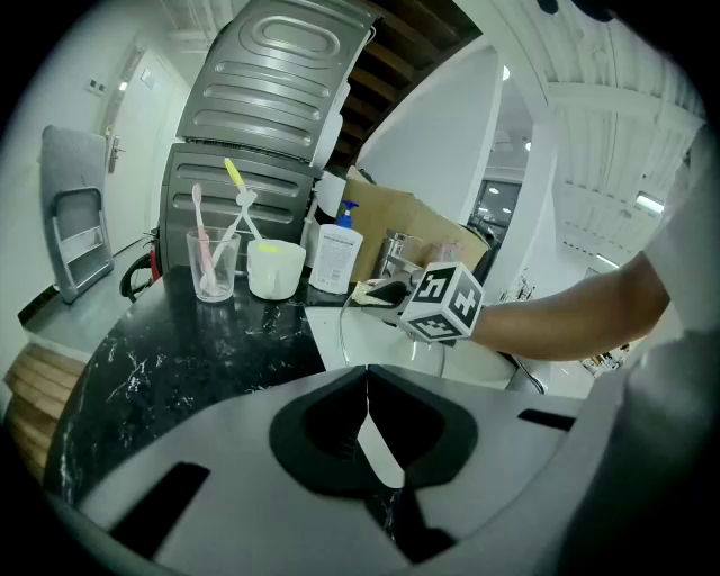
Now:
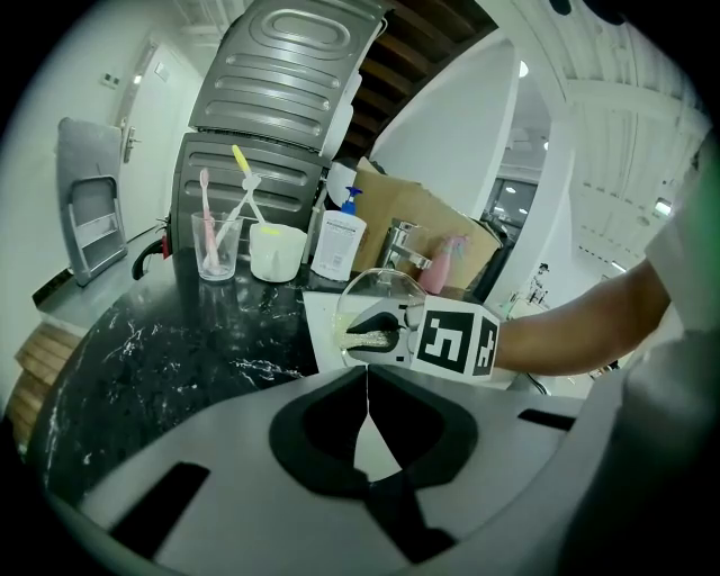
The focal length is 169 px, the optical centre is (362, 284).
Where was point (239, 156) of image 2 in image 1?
[231, 169]
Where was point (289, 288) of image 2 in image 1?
[291, 305]
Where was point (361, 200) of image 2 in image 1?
[356, 212]
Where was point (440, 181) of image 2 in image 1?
[427, 187]
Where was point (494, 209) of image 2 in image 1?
[478, 210]
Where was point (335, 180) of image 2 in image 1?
[325, 190]
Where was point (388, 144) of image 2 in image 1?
[374, 151]
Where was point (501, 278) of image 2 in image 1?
[489, 278]
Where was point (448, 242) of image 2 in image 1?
[440, 249]
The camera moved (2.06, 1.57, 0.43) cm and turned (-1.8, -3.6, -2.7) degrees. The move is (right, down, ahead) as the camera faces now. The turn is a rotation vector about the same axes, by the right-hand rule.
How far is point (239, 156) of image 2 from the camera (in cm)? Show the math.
Same point in image 1: (231, 169)
Lens distortion: too large to triangulate
Depth ~ 23.9 cm
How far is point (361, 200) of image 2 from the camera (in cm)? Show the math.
Same point in image 1: (356, 212)
Lens distortion: small
Corrected for the turn = (356, 212) rotated by (1.8, 3.6, 2.7) degrees = (370, 206)
Parallax in x = 370 - 361 = 9 px, too small to triangulate
Depth ~ 65.9 cm
